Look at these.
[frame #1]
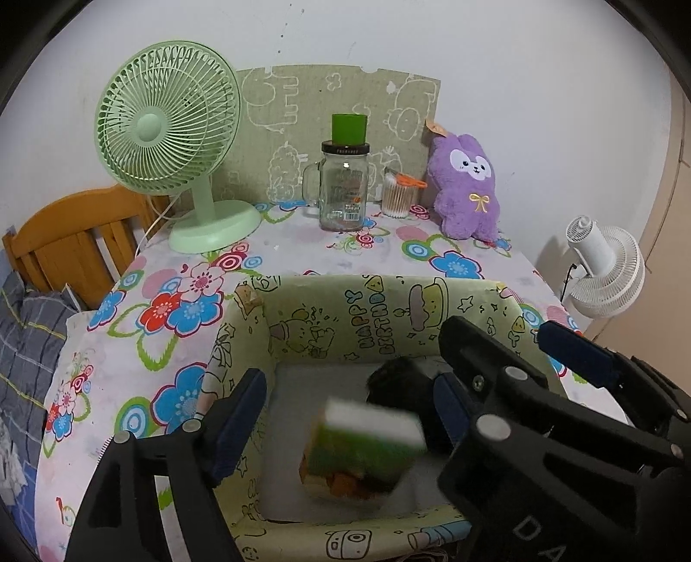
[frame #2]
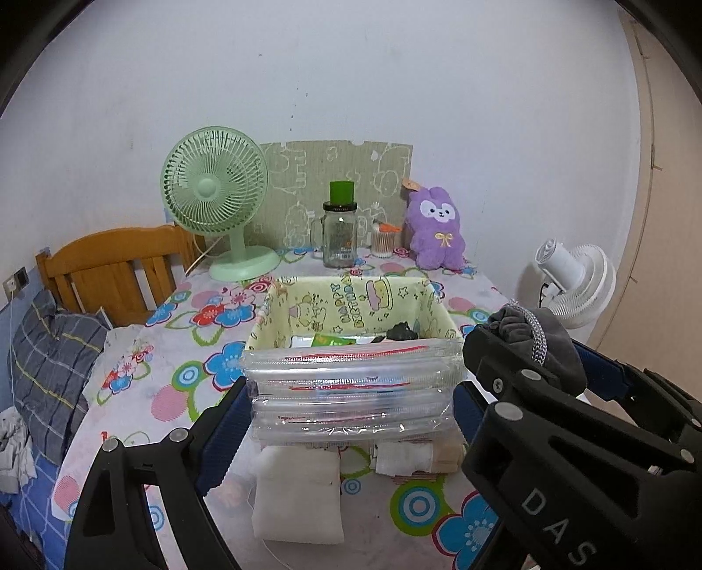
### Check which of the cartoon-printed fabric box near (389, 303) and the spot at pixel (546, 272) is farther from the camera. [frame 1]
The spot at pixel (546, 272).

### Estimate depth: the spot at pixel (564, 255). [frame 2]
0.582 m.

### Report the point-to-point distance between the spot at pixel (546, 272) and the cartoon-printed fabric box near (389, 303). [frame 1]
0.827 m.

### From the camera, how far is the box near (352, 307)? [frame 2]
0.345 m.

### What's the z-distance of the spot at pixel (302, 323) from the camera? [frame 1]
0.185 m.

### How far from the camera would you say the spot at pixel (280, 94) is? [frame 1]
0.362 m.

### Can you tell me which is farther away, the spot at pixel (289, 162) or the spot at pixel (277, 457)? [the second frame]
The spot at pixel (289, 162).

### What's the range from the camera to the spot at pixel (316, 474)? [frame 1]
0.119 m.

